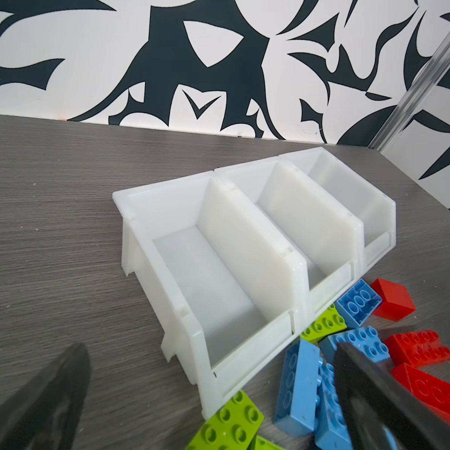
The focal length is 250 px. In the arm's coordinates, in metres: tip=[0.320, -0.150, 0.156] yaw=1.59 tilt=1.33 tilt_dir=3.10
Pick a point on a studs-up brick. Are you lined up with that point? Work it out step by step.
Studs-up brick: pixel (227, 432)
Where the gripper would land, going straight down: (157, 442)
Offset right in the image ≈ 0.048 m
Offset up in the image ≈ 0.004 m
Image right, in the arm's axes = (cos(yaw), sin(yaw)) = (cos(1.59), sin(1.59)) = (-0.019, 1.000)
Image up, in the arm's axes = (-sin(yaw), cos(yaw)) = (-1.000, -0.019)
Move = offset right · image right + offset up · image up = 0.048 · (-0.019, 1.000) + 0.004 · (-1.000, -0.019) = (-0.005, 0.048) m
Target = tip + move = (0.320, -0.150) + (-0.005, 0.048) = (0.315, -0.102) m
Length of the move = √((-0.005)² + 0.048²) = 0.048 m
Lined up (within 0.02 m)? 0.048 ≥ 0.02, so no
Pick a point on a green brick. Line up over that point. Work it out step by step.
Green brick: pixel (330, 324)
Where the gripper would land, going straight down: (157, 442)
Offset right in the image ≈ 0.171 m
Offset up in the image ≈ 0.095 m
Image right, in the arm's axes = (cos(yaw), sin(yaw)) = (cos(1.59), sin(1.59)) = (-0.019, 1.000)
Image up, in the arm's axes = (-sin(yaw), cos(yaw)) = (-1.000, -0.019)
Move = offset right · image right + offset up · image up = 0.171 · (-0.019, 1.000) + 0.095 · (-1.000, -0.019) = (-0.098, 0.169) m
Target = tip + move = (0.320, -0.150) + (-0.098, 0.169) = (0.222, 0.019) m
Length of the move = √((-0.098)² + 0.169²) = 0.195 m
Lined up already (within 0.02 m)? 0.195 ≥ 0.02, so no
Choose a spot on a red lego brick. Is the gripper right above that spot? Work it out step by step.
Red lego brick: pixel (445, 399)
Where the gripper would land, going straight down: (157, 442)
Offset right in the image ≈ 0.270 m
Offset up in the image ≈ 0.035 m
Image right, in the arm's axes = (cos(yaw), sin(yaw)) = (cos(1.59), sin(1.59)) = (-0.019, 1.000)
Image up, in the arm's axes = (-sin(yaw), cos(yaw)) = (-1.000, -0.019)
Move = offset right · image right + offset up · image up = 0.270 · (-0.019, 1.000) + 0.035 · (-1.000, -0.019) = (-0.040, 0.269) m
Target = tip + move = (0.320, -0.150) + (-0.040, 0.269) = (0.280, 0.119) m
Length of the move = √((-0.040)² + 0.269²) = 0.272 m
Lined up (within 0.02 m)? 0.272 ≥ 0.02, so no
